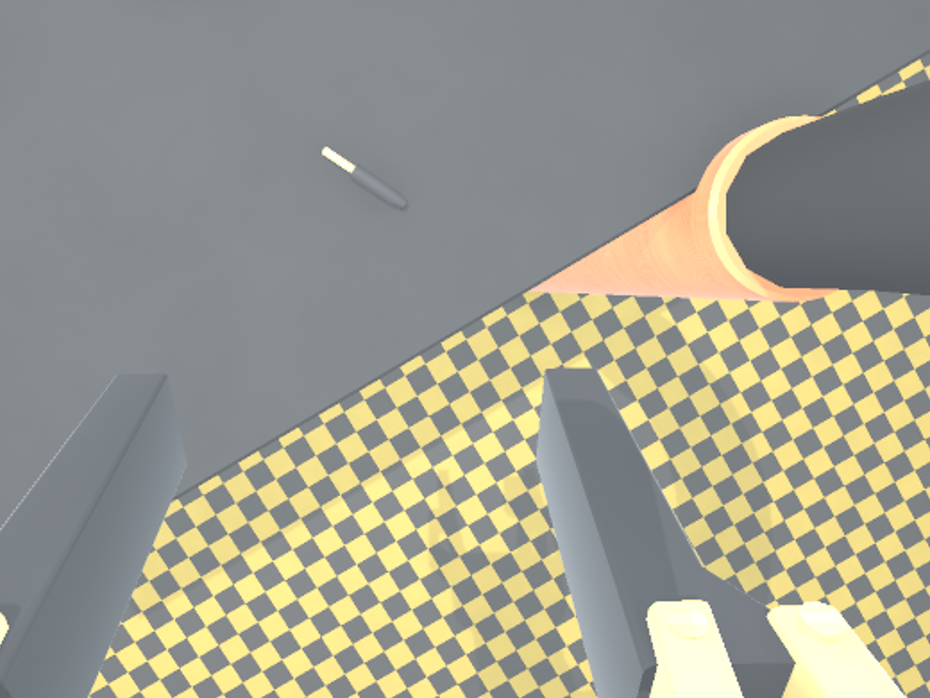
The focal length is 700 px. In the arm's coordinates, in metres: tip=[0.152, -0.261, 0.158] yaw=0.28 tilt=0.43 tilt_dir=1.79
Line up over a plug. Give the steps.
Plug: at (369, 179)
Spot straight below the gripper: (377, 336)
Gap right in the picture ≈ -0.002 m
Gap up in the picture ≈ 0.079 m
Picture right, in the arm's axes = (cos(yaw), sin(yaw)) = (cos(0.28), sin(0.28)) = (0.961, 0.276)
Picture up, in the arm's axes = (-sin(yaw), cos(yaw)) = (-0.276, 0.961)
Move = gap right * picture right + gap up * picture up = -0.002 * (0.961, 0.276) + 0.079 * (-0.276, 0.961) = (-0.024, 0.075) m
New position = tip + move = (0.152, -0.261) + (-0.024, 0.075) = (0.128, -0.186) m
Length of the move = sqrt((-0.024)^2 + 0.075^2) = 0.079 m
Lined up to begin with (within 0.02 m)? 0.079 >= 0.02, so no
